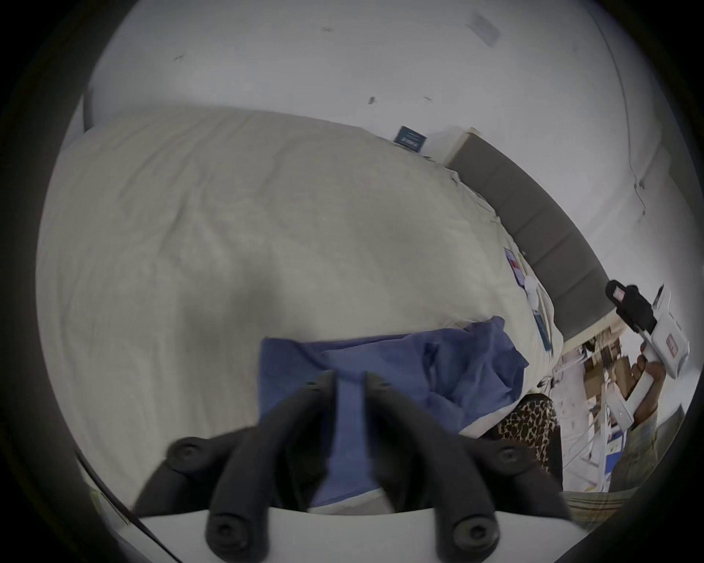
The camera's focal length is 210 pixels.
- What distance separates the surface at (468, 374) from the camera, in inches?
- Approximately 9.5 inches.
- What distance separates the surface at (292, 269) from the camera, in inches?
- Approximately 10.0 inches.
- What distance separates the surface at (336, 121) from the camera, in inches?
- Approximately 32.7 inches.
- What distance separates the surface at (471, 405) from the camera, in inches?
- Approximately 8.8 inches.
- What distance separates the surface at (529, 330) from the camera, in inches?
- Approximately 17.7 inches.
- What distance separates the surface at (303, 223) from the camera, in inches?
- Approximately 12.0 inches.
